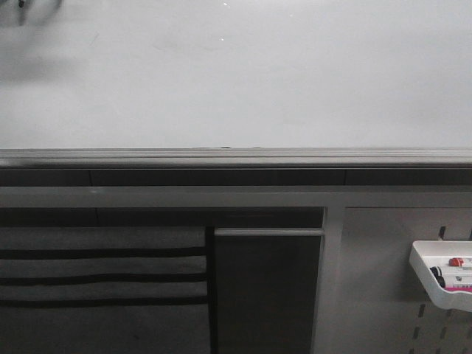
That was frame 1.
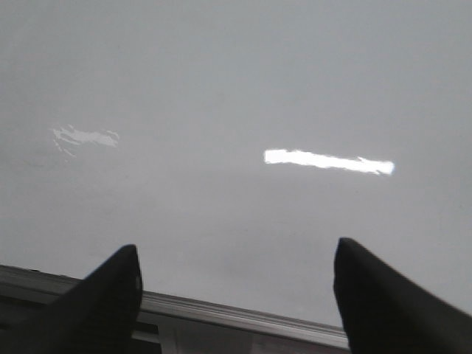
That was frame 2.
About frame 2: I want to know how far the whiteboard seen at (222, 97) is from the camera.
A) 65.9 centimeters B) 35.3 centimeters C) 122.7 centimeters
B)
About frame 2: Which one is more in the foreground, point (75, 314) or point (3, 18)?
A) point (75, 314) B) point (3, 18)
A)
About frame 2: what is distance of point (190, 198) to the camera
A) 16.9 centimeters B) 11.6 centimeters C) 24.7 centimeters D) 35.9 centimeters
D)
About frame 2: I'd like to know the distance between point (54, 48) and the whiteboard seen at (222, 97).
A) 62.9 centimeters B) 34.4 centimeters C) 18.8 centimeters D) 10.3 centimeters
C)
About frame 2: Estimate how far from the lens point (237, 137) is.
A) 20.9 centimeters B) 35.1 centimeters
B)
